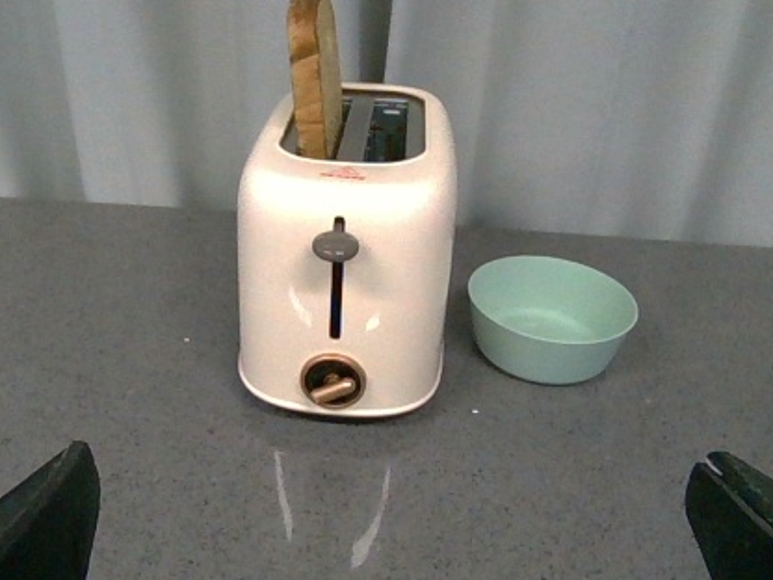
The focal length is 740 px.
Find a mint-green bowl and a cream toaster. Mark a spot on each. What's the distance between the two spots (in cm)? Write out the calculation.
Mint-green bowl: pixel (550, 316), depth ≈ 58.9 cm
Cream toaster: pixel (344, 233), depth ≈ 38.8 cm
Difference in the image plane ≈ 17.6 cm
Depth difference = 58.9 - 38.8 = 20.1 cm
Distance = √(difference in the image plane² + depth difference²) = √(17.6² + 20.1²) = 26.7 cm
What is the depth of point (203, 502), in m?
0.42
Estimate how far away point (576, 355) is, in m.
0.49
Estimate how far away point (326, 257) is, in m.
0.38
